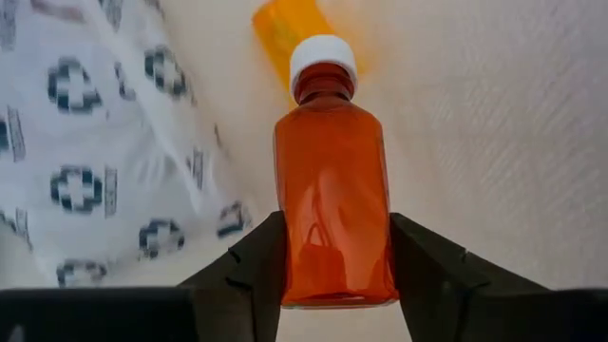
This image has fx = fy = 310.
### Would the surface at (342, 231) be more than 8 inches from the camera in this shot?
no

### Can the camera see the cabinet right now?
no

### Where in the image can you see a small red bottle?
(333, 204)

